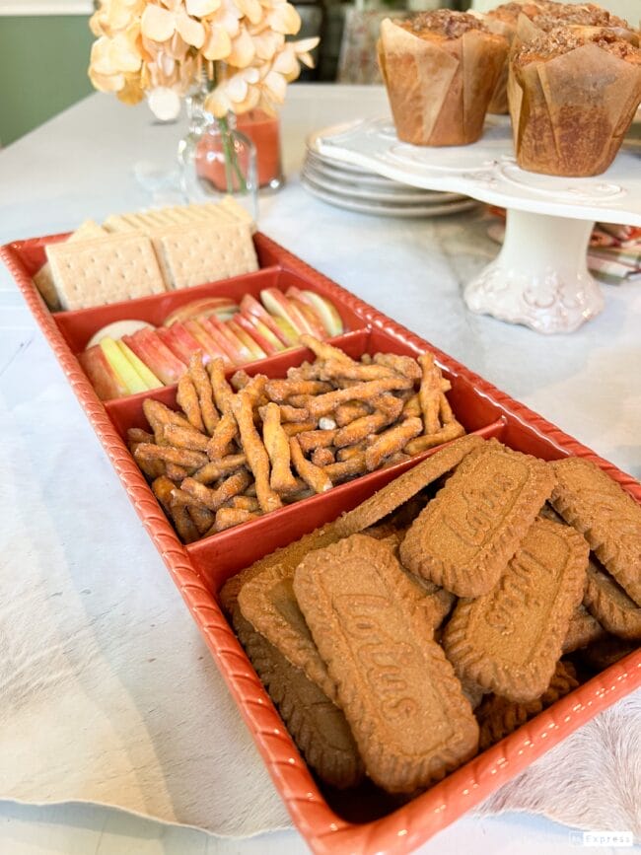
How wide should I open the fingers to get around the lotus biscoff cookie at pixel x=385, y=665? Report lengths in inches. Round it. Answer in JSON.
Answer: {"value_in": 1}
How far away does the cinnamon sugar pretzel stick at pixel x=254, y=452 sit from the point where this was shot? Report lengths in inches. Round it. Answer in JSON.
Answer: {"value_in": 12}
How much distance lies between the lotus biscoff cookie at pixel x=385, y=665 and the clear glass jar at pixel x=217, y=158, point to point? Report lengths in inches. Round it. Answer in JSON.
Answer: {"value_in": 14}
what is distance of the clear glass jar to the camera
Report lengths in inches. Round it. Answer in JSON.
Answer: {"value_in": 20}
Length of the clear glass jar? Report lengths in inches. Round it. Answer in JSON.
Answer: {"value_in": 3}
